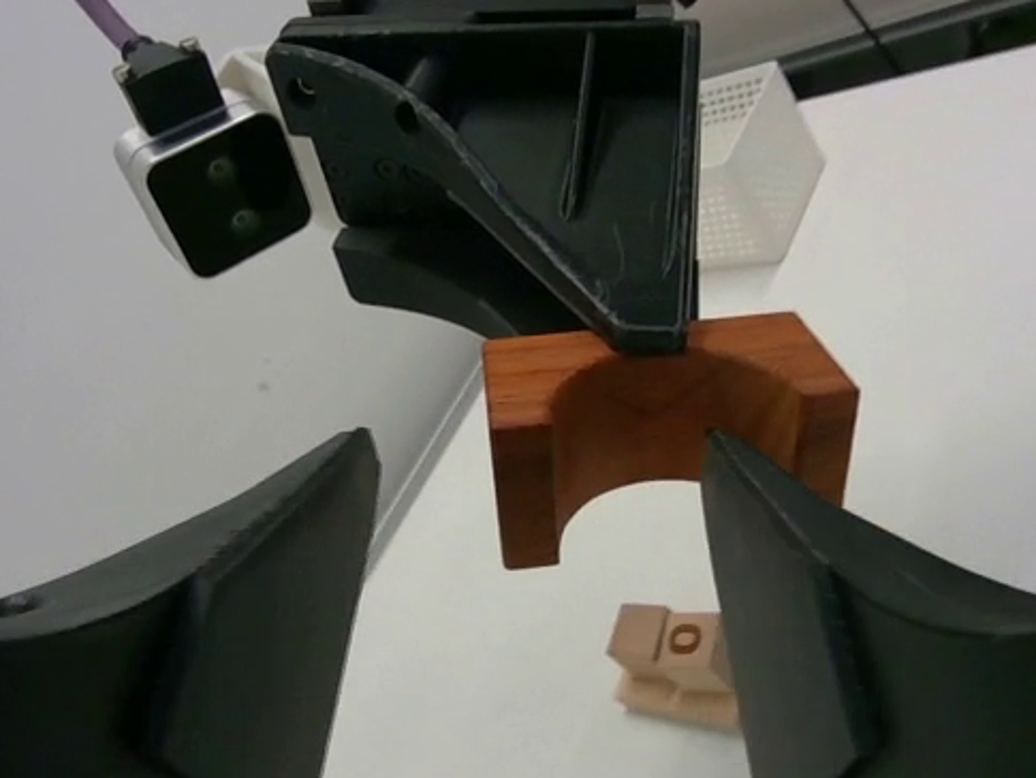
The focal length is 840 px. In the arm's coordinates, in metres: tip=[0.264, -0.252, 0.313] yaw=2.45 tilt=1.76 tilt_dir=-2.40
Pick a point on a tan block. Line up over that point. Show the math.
Tan block: at (695, 661)
Spot straight below the gripper: (534, 457)
Gap right in the image ≈ -0.094 m (as if seen from straight overhead; perspective puts the point's pixel right of the landing spot)
Gap up in the image ≈ 0.129 m (as if seen from straight overhead; perspective puts the point's pixel below the landing spot)
Image right, in the arm's axes = (cos(yaw), sin(yaw)) = (cos(2.45), sin(2.45)) = (-0.770, 0.638)
Image up, in the arm's axes = (-sin(yaw), cos(yaw)) = (-0.638, -0.770)
Move = gap right × image right + gap up × image up = -0.094 × (-0.770, 0.638) + 0.129 × (-0.638, -0.770) = (-0.010, -0.159) m
Goal = tip + move = (0.264, -0.252) + (-0.010, -0.159) = (0.254, -0.411) m
Length of the move = √((-0.010)² + (-0.159)²) = 0.159 m
Lined up before the move (within 0.02 m)? 0.159 ≥ 0.02, so no
